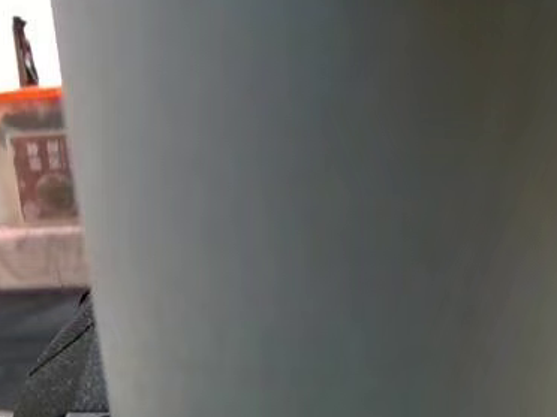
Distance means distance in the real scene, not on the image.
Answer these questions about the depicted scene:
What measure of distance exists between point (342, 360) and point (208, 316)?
0.49 inches

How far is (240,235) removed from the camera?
51 millimetres

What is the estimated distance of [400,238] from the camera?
49 millimetres

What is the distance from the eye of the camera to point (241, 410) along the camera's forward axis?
0.059 m

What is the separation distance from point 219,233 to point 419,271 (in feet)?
0.055

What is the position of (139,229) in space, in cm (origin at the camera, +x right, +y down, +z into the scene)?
(-1.3, 0.2, 5.5)

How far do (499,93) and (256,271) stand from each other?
0.024 metres

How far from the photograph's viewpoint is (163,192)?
0.052 meters

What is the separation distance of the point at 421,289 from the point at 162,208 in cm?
2.3

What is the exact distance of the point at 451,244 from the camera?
50 millimetres

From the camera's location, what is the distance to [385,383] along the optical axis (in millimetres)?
56

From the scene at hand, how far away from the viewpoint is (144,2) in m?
0.046

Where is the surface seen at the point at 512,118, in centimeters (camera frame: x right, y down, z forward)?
(1.7, -0.7, 4.6)

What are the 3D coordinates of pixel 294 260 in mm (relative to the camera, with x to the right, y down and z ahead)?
(1, 4, 51)

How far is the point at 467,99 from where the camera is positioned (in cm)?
4.5

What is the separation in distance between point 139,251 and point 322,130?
2.1cm

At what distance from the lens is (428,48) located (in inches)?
1.70
